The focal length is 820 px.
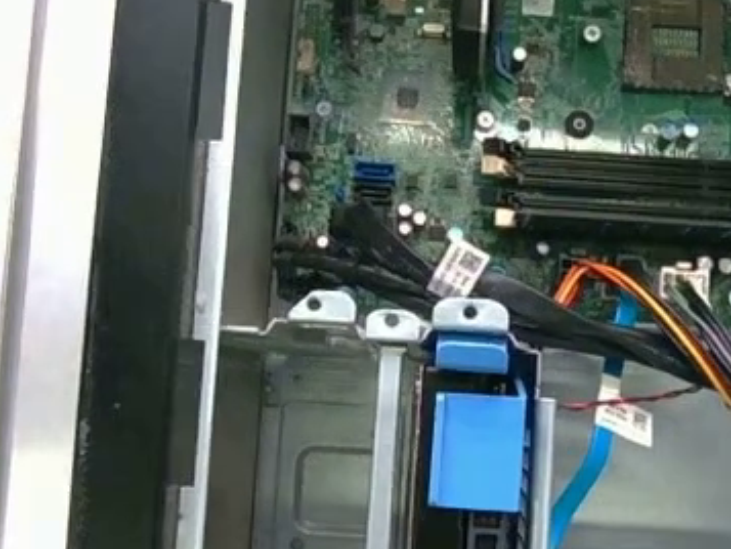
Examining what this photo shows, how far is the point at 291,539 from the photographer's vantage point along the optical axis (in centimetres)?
33.5

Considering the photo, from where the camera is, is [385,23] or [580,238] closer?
[580,238]

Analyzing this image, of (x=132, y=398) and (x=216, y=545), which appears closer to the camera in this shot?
(x=132, y=398)

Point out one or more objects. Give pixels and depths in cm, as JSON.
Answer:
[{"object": "disk", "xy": [478, 447], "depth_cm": 18.1}]

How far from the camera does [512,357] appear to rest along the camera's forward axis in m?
0.190

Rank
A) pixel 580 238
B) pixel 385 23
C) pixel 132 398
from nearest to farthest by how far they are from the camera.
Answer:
pixel 132 398
pixel 580 238
pixel 385 23

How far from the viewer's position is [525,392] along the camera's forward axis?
0.630 feet

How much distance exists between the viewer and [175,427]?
6.94 inches

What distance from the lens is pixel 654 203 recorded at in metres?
0.315

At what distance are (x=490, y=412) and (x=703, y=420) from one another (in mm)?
189

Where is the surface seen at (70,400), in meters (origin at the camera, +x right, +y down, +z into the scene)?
(-0.124, 0.054, 0.356)

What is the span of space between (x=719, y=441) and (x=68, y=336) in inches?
11.10

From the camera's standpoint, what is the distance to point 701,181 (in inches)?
12.47

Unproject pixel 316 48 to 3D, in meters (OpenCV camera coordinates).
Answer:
(-0.019, -0.093, 0.346)

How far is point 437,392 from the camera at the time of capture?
0.611 feet

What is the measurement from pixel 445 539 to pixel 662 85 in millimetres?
226

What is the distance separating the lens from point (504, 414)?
0.182m

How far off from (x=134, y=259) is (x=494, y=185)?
18.0 cm
